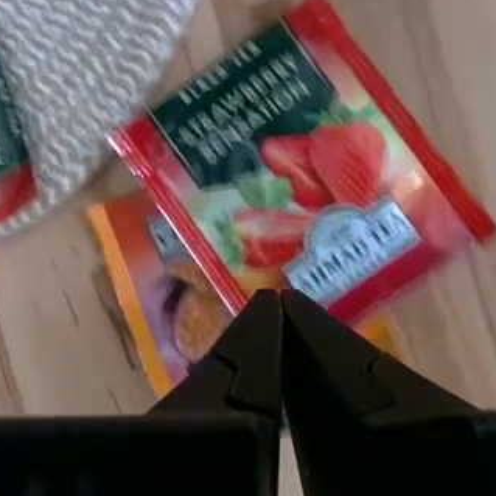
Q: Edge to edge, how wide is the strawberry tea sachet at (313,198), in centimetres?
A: 6.5 cm
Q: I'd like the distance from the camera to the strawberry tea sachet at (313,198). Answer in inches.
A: 4.9 in
